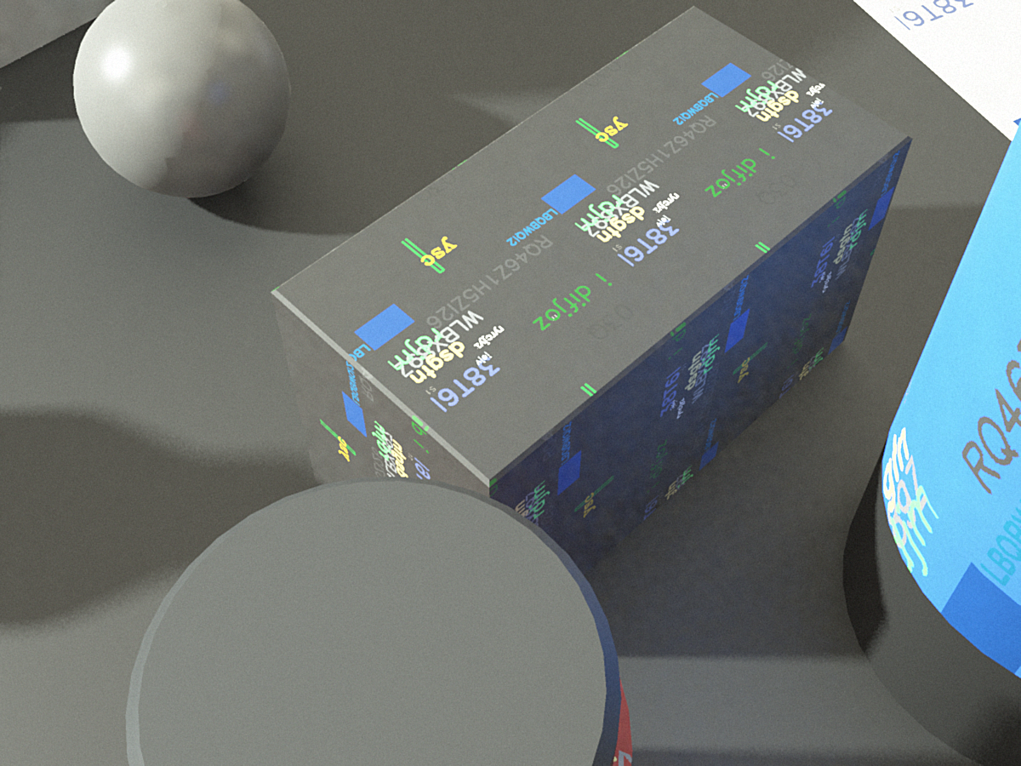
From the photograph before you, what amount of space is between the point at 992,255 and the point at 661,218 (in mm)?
77

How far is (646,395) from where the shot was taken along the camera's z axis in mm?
254

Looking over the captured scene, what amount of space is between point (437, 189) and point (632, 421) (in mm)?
63

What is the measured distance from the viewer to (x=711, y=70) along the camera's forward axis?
28.9 centimetres

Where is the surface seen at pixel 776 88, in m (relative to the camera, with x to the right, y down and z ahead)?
(0.059, -0.065, 0.285)

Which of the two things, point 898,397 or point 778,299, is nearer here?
point 778,299

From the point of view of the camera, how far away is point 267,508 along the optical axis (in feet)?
0.578

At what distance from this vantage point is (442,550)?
17.1 centimetres

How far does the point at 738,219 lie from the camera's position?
0.262 m

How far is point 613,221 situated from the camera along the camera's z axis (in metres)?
0.262

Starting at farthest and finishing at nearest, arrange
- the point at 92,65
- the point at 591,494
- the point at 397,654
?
1. the point at 92,65
2. the point at 591,494
3. the point at 397,654

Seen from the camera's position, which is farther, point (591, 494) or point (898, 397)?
point (898, 397)

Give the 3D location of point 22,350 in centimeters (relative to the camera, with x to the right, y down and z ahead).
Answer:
(-12.6, -0.8, 33.4)

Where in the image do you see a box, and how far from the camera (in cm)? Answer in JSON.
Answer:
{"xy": [598, 288], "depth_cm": 25.2}

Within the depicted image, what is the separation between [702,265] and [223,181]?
0.485 ft

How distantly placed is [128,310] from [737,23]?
0.208 m

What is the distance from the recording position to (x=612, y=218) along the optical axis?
262 mm

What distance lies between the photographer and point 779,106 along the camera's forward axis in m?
0.282
